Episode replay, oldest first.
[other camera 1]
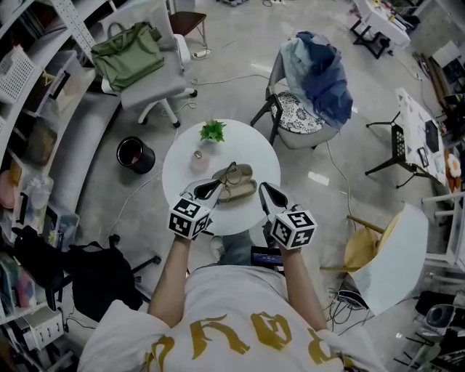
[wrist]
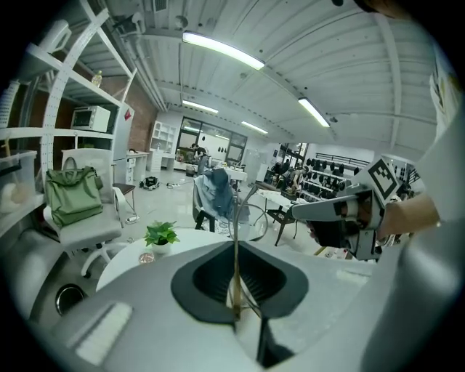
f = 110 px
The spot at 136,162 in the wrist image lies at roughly 6.9 ft from the camera.
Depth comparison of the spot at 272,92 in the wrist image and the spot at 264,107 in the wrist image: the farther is the spot at 264,107 in the wrist image.
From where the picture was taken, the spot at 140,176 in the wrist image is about 7.3 ft away.
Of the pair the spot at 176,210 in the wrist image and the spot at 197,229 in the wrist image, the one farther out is the spot at 176,210 in the wrist image.
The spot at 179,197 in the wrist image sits 7.0 ft from the camera.
